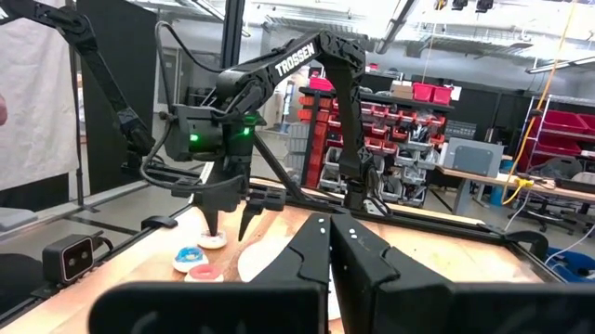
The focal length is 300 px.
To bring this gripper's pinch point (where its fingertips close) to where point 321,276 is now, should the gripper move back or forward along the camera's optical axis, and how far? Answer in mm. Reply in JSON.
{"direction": "back", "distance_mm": 49}

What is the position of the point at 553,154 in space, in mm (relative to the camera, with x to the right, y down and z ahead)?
(2918, -159, 3412)

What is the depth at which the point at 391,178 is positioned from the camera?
7.328ft

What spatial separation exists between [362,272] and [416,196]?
7.525 ft

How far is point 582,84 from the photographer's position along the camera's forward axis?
4.13 meters

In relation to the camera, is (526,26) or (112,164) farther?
(526,26)

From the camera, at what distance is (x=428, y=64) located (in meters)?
4.40

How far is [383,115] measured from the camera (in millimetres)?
2131

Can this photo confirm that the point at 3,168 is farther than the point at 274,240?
Yes

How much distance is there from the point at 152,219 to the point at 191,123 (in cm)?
25.3

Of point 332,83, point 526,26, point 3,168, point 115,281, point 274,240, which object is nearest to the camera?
point 115,281

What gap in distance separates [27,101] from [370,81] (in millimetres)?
3006

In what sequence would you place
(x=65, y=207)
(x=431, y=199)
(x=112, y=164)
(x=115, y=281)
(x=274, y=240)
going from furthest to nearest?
(x=431, y=199)
(x=112, y=164)
(x=65, y=207)
(x=274, y=240)
(x=115, y=281)

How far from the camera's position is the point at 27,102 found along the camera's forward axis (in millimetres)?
2024

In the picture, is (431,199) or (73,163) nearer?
(73,163)

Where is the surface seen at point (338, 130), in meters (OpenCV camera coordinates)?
(0.304, -0.291, 2.304)

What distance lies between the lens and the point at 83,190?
255.0 cm

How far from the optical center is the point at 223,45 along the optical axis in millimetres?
712

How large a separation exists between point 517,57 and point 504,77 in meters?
0.31

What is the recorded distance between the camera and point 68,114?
92.43 inches

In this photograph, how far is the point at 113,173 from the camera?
2811 mm

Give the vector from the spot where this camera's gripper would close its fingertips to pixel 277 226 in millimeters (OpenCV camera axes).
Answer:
(-56, 105, 522)

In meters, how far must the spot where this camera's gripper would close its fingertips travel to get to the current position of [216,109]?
0.36

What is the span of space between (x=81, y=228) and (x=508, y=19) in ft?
16.84

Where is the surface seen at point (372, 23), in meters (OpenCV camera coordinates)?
(1.067, -2.112, 4.359)

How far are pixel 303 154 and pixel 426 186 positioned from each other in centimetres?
102.2

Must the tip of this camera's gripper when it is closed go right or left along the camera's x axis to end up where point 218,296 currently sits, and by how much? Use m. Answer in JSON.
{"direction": "left", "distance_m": 0.020}
